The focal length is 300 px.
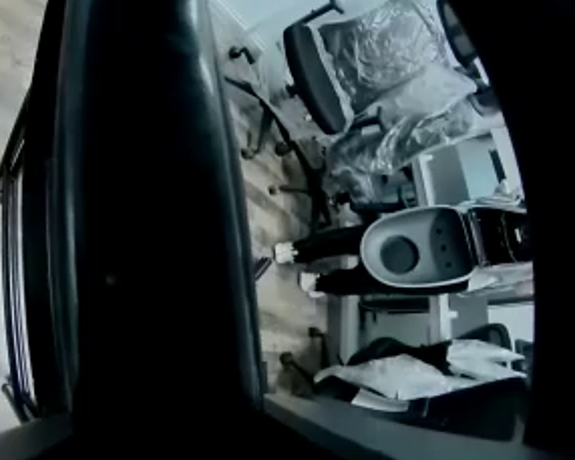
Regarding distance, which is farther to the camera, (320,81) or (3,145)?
(320,81)

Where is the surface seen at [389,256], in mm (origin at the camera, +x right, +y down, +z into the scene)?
(380, 93, 1153)

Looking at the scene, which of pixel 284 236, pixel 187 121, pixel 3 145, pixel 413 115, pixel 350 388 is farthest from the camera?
pixel 284 236

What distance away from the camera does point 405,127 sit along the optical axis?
4.441 ft

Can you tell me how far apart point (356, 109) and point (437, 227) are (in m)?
0.751

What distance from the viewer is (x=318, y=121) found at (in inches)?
50.05

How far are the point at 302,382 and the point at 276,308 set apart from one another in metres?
0.489

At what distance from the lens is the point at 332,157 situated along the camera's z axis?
4.951 feet

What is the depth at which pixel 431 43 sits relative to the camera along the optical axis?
4.466ft

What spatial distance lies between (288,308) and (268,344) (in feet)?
0.856

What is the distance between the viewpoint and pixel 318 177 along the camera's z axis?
1.772m

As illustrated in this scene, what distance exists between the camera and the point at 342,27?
1.384m

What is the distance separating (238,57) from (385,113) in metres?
0.813

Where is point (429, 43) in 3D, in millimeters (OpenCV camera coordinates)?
(721, -886, 1362)

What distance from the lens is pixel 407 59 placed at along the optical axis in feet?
4.607

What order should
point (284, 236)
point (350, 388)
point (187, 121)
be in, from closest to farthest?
point (187, 121)
point (350, 388)
point (284, 236)

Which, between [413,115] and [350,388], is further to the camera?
[413,115]

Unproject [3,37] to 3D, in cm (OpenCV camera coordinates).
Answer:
(-71.7, -56.0, 50.7)

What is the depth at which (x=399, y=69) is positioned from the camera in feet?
4.688

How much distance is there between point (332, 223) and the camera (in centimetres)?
188.0

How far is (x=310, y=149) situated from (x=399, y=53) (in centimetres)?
75.6

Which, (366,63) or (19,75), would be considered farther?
(366,63)

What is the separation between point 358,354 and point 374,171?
2.746ft
